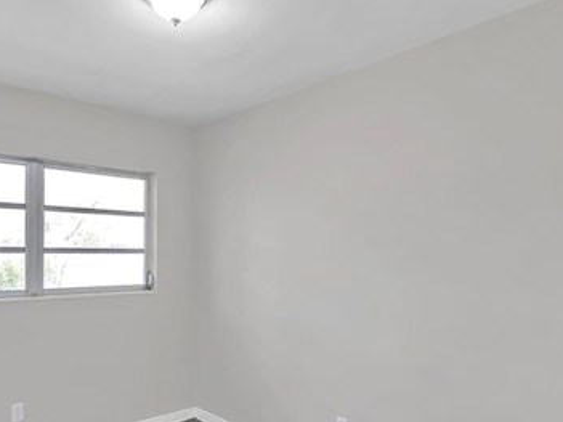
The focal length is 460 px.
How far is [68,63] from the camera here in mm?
2630

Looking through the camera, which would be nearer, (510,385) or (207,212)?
(510,385)

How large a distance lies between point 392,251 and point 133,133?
2.17 metres

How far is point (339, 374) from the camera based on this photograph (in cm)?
295

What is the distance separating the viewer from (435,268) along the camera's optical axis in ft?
8.57

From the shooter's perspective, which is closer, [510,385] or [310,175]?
[510,385]

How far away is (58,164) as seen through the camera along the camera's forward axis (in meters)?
3.18

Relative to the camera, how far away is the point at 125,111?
357 cm

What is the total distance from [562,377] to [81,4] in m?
2.69

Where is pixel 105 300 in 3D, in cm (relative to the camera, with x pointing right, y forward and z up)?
(-137, 333, -69)

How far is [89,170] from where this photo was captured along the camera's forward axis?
3390 millimetres

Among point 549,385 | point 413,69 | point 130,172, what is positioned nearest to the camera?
point 549,385

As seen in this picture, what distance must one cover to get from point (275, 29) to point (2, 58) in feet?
5.13

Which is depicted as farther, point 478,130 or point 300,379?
point 300,379

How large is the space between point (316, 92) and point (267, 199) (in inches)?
32.3

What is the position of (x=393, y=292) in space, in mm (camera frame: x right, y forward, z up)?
(614, 2752, -476)

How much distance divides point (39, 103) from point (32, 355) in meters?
1.76

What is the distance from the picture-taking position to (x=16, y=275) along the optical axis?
115 inches

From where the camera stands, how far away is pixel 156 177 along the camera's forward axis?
12.5 ft

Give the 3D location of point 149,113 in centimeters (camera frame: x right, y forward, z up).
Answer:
(-108, 365, 79)

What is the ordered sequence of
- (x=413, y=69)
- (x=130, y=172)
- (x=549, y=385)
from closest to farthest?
(x=549, y=385)
(x=413, y=69)
(x=130, y=172)

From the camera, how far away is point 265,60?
278 cm

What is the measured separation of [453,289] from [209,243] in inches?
80.1
